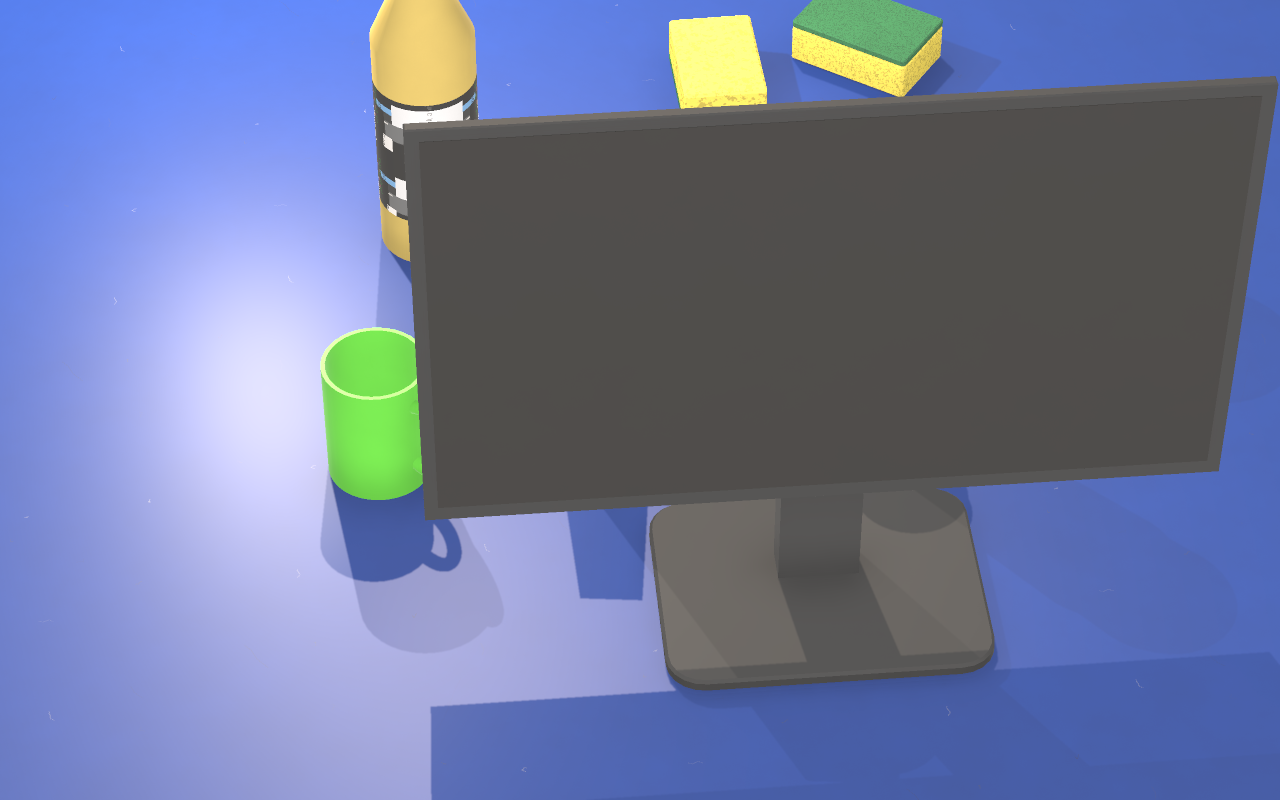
Would you say the monitor located at (x=828, y=339) sits under 20 feet away from the camera? Return a boolean.
Answer: true
whats closer to the camera point (x=188, y=41) or point (x=1254, y=189)
Tell me briefly.
Answer: Point (x=1254, y=189) sits closer.
Point (x=697, y=33) and the mug located at (x=372, y=413): which one is nearer to the camera? Tell me briefly.
Answer: The mug located at (x=372, y=413) is closer to the camera.
Along the viewing direction, how far away is point (x=1272, y=189), in feet? Tell me briefly.
Answer: That's 9.0 feet.
What distance is the sponge located at (x=716, y=62) from the camera at, in feet? Tell me briefly.
Answer: I'd say 9.2 feet.
Between the sponge located at (x=716, y=62) and point (x=1254, y=189), how far is it, in feet? Tell me briefly.
Answer: I get 2.2 feet.
closer to camera: point (x=422, y=535) or point (x=581, y=146)? Tell me briefly.
Answer: Point (x=581, y=146), it seems.
